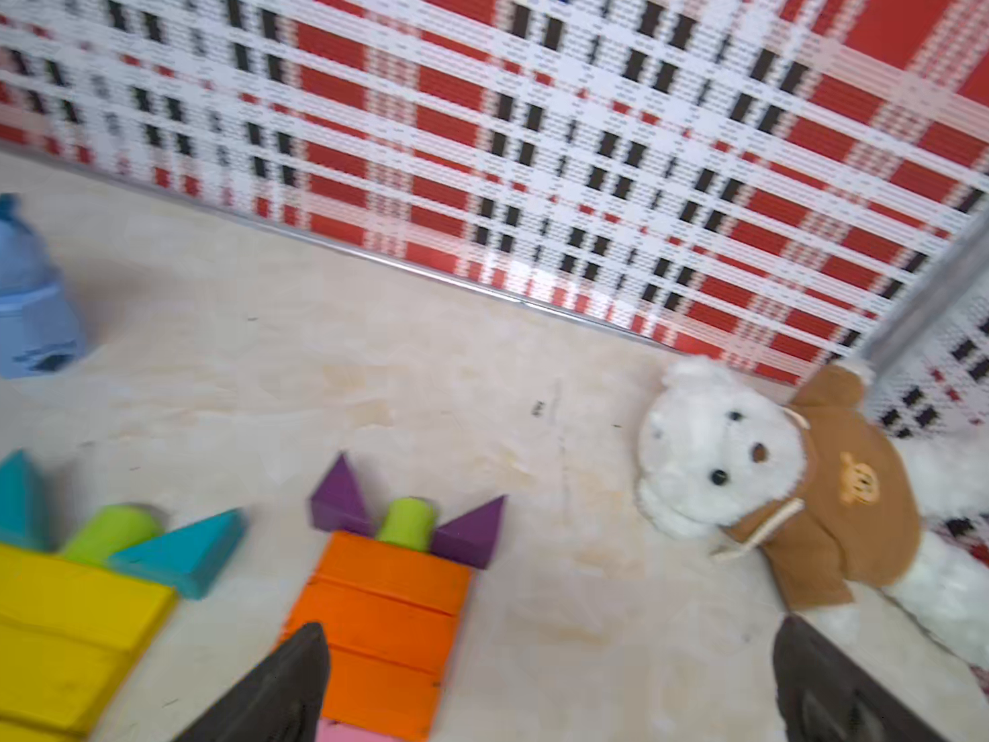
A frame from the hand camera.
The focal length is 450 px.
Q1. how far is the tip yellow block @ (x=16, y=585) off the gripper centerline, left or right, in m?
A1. Just about 0.257 meters left.

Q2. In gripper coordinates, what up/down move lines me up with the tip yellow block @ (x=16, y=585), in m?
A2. You'd move 0.087 meters down.

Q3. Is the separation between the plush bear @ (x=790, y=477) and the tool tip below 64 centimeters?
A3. Yep.

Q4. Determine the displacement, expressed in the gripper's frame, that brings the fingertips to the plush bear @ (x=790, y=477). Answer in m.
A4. The gripper should go 0.179 meters right, 0.107 meters down and 0.208 meters forward.

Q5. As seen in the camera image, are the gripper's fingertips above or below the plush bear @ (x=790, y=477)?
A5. The gripper's fingertips appear below the plush bear @ (x=790, y=477) in the camera image.

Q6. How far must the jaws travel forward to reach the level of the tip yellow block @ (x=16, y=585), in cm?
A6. Approximately 9.4 centimeters.

